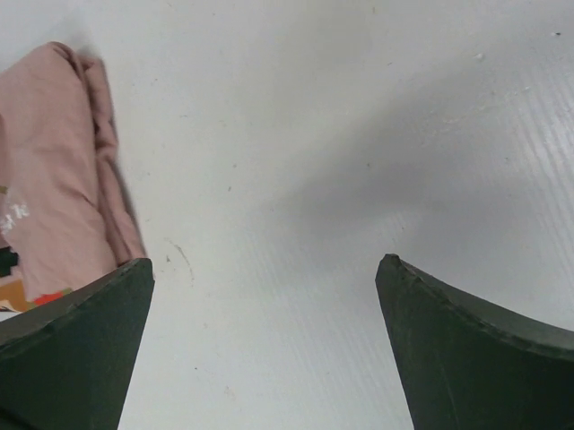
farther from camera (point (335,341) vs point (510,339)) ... point (335,341)
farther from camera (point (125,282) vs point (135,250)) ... point (135,250)
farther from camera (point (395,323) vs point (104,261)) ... point (104,261)
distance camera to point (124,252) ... 0.317 metres
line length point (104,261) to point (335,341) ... 0.190 metres
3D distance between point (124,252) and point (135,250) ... 0.011 metres
